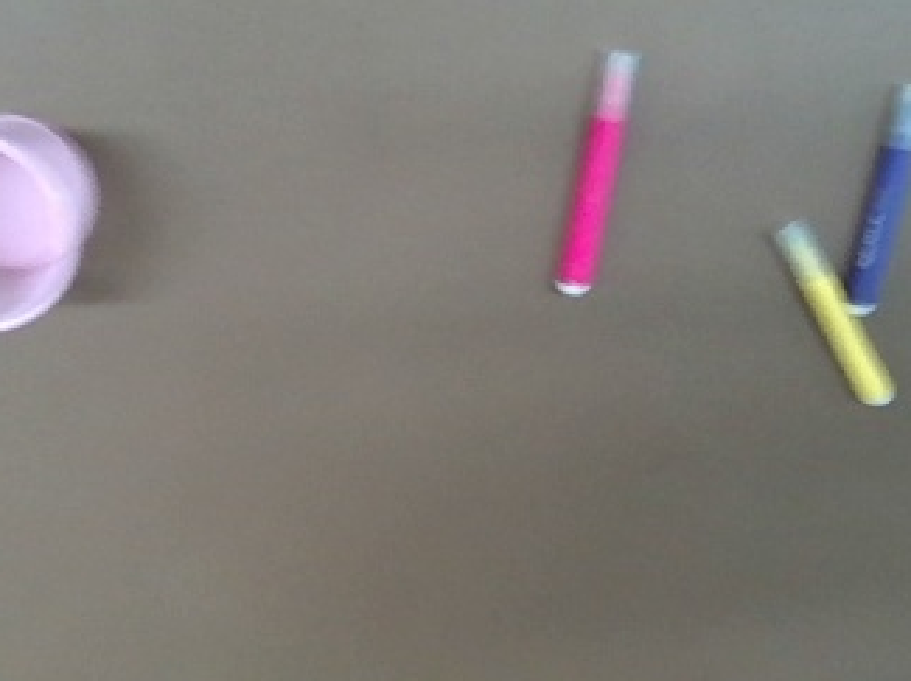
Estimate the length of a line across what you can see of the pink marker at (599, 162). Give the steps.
Actual size ~ 13.3 cm
Edge pixels: (572, 296), (622, 55)
Size in pixels = sqrt((622 - 572)**2 + (296 - 55)**2) = 246 px
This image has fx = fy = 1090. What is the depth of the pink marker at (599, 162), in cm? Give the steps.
Distance from the camera = focal length * actual size / size in pixels = 1090 * 13.3 / 246 = 58.9 cm
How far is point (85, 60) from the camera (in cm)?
54.9
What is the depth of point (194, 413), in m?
0.616
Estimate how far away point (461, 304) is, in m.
0.613
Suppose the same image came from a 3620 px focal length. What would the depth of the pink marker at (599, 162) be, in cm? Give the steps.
Distance from the camera = focal length * actual size / size in pixels = 3620 * 13.3 / 246 = 195.7 cm
